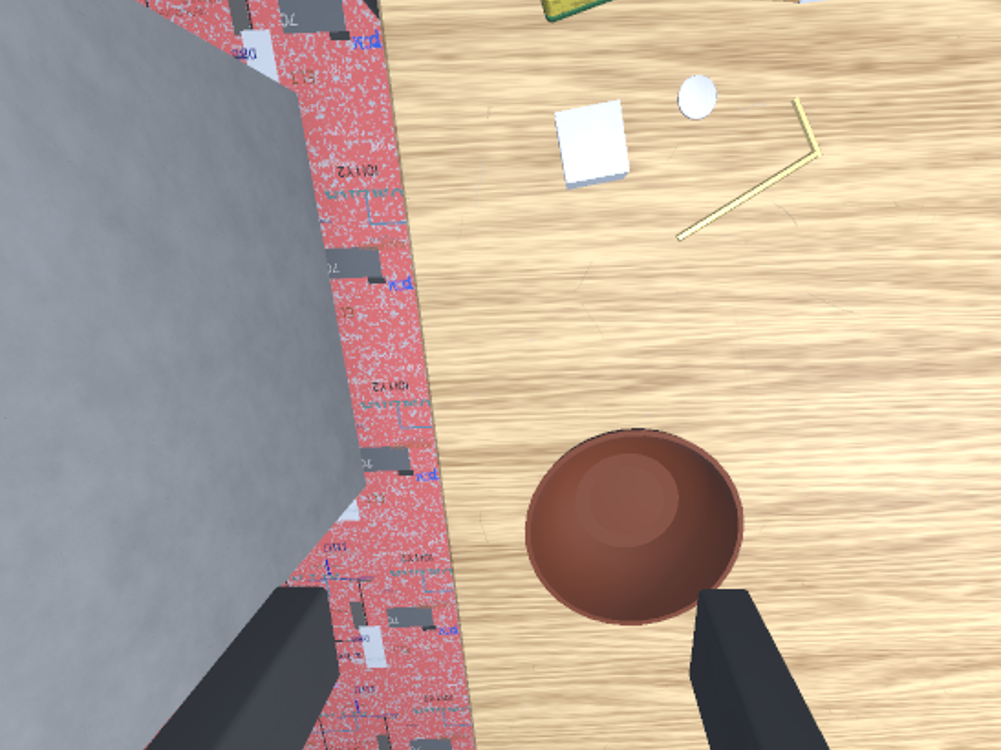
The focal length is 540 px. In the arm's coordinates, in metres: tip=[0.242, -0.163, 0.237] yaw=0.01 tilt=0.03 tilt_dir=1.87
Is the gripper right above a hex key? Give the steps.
Hex key: at (765, 183)
Going straight down, the gripper lands at: (548, 389)
Gap right in the picture ≈ 0.110 m
Gap up in the picture ≈ 0.112 m
Picture right, in the arm's axes = (cos(yaw), sin(yaw)) = (cos(0.01), sin(0.01)) = (1.000, 0.010)
Picture up, in the arm's axes = (-sin(yaw), cos(yaw)) = (-0.010, 1.000)
Move = gap right · picture right + gap up · picture up = 0.110 · (1.000, 0.010) + 0.112 · (-0.010, 1.000) = (0.109, 0.113) m
New position = tip + move = (0.242, -0.163) + (0.109, 0.113) = (0.351, -0.050) m
Distance to move = √(0.109² + 0.113²) = 0.157 m
Lined up (within 0.02 m)? 0.157 ≥ 0.02, so no
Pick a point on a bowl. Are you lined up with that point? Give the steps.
Bowl: at (634, 527)
Going straight down, the gripper lands at: (548, 389)
Gap right in the picture ≈ 0.054 m
Gap up in the picture ≈ -0.087 m
Picture right, in the arm's axes = (cos(yaw), sin(yaw)) = (cos(0.01), sin(0.01)) = (1.000, 0.010)
Picture up, in the arm's axes = (-sin(yaw), cos(yaw)) = (-0.010, 1.000)
Move = gap right · picture right + gap up · picture up = 0.054 · (1.000, 0.010) + (-0.087) · (-0.010, 1.000) = (0.055, -0.086) m
New position = tip + move = (0.242, -0.163) + (0.055, -0.086) = (0.297, -0.249) m
Distance to move = √(0.055² + (-0.086)²) = 0.102 m
Lined up (within 0.02 m)? 0.102 ≥ 0.02, so no
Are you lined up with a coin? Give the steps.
Coin: at (696, 97)
Going straight down, the gripper lands at: (548, 389)
Gap right in the picture ≈ 0.072 m
Gap up in the picture ≈ 0.150 m
Picture right, in the arm's axes = (cos(yaw), sin(yaw)) = (cos(0.01), sin(0.01)) = (1.000, 0.010)
Picture up, in the arm's axes = (-sin(yaw), cos(yaw)) = (-0.010, 1.000)
Move = gap right · picture right + gap up · picture up = 0.072 · (1.000, 0.010) + 0.150 · (-0.010, 1.000) = (0.070, 0.151) m
New position = tip + move = (0.242, -0.163) + (0.070, 0.151) = (0.312, -0.012) m
Distance to move = √(0.070² + 0.151²) = 0.166 m
Lined up (within 0.02 m)? 0.166 ≥ 0.02, so no
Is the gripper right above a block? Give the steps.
Block: at (591, 145)
Going straight down, the gripper lands at: (548, 389)
Gap right in the picture ≈ 0.019 m
Gap up in the picture ≈ 0.123 m
Picture right, in the arm's axes = (cos(yaw), sin(yaw)) = (cos(0.01), sin(0.01)) = (1.000, 0.010)
Picture up, in the arm's axes = (-sin(yaw), cos(yaw)) = (-0.010, 1.000)
Move = gap right · picture right + gap up · picture up = 0.019 · (1.000, 0.010) + 0.123 · (-0.010, 1.000) = (0.018, 0.123) m
New position = tip + move = (0.242, -0.163) + (0.018, 0.123) = (0.260, -0.040) m
Distance to move = √(0.018² + 0.123²) = 0.124 m
Lined up (within 0.02 m)? 0.124 ≥ 0.02, so no
